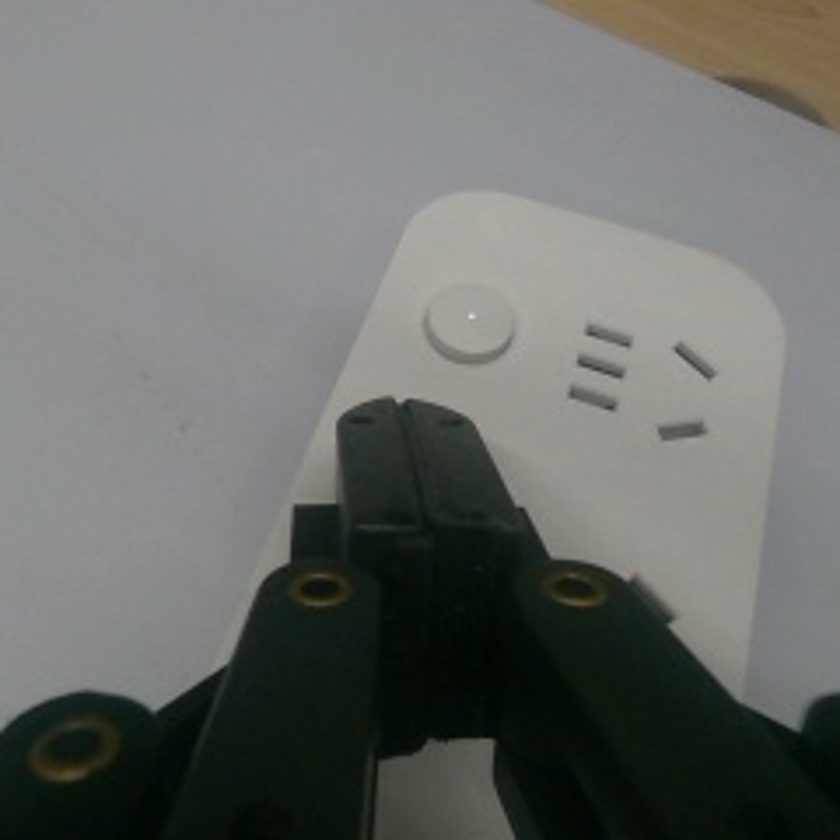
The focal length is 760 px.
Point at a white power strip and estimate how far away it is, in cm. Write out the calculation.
Position in the image: (558, 323)
Endpoints: (342, 377), (767, 479)
Size in pixels = √((767 - 342)² + (479 - 377)²) = 437 px
True size ≈ 6.8 cm
Distance from the camera = focal length × true size / size in pixels = 760 × 6.8 / 437 = 11.8 cm
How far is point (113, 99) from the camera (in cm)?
20.2
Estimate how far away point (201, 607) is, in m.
0.138
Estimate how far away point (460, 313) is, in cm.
12.9
